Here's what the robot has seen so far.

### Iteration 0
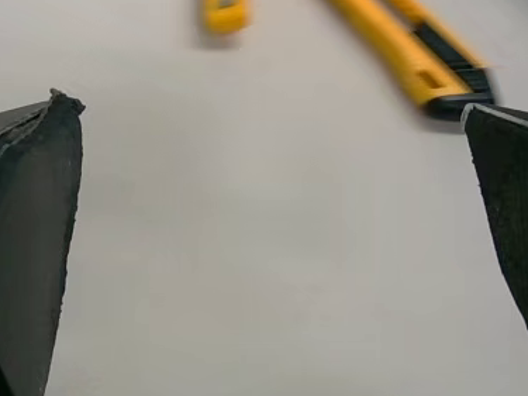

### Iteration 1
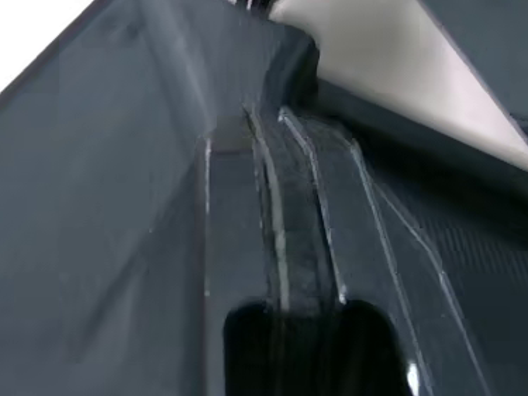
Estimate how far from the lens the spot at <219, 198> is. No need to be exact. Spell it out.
Sixty-four millimetres.
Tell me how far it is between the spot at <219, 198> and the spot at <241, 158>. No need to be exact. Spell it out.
Eight millimetres.
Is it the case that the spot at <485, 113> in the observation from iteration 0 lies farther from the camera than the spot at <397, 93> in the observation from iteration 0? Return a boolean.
False
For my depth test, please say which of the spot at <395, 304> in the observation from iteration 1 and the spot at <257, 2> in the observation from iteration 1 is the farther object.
The spot at <257, 2> in the observation from iteration 1.
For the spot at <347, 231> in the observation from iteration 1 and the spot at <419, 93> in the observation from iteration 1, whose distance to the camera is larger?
The spot at <419, 93> in the observation from iteration 1.
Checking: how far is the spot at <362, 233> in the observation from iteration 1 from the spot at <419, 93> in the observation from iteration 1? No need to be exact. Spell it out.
Two hundred thirty-three millimetres.
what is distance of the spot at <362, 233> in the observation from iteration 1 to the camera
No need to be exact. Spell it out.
Sixty-four millimetres.
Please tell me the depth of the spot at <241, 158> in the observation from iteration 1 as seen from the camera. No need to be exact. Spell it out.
Seventy millimetres.
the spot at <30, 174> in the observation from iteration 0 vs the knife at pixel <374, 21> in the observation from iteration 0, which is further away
The knife at pixel <374, 21> in the observation from iteration 0.
